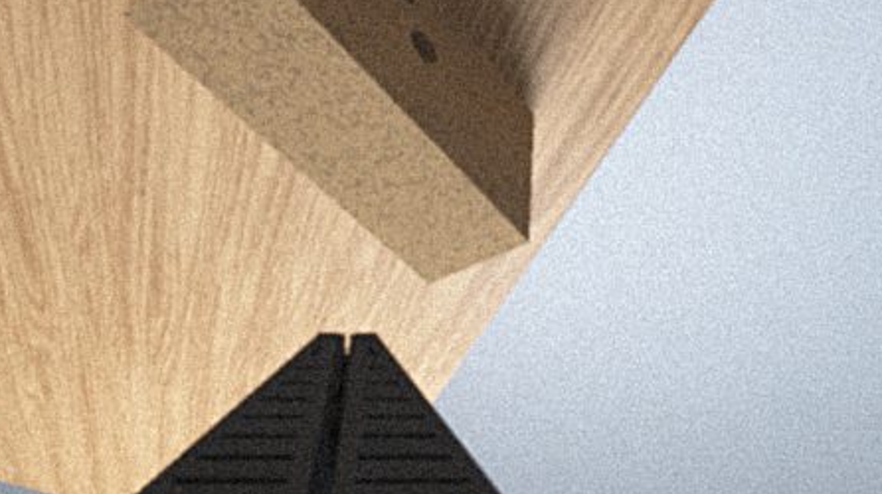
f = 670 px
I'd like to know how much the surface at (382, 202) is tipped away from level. approx. 0 degrees
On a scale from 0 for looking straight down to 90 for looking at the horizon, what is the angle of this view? approx. 48 degrees
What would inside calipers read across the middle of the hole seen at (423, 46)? approx. 2.0 centimeters
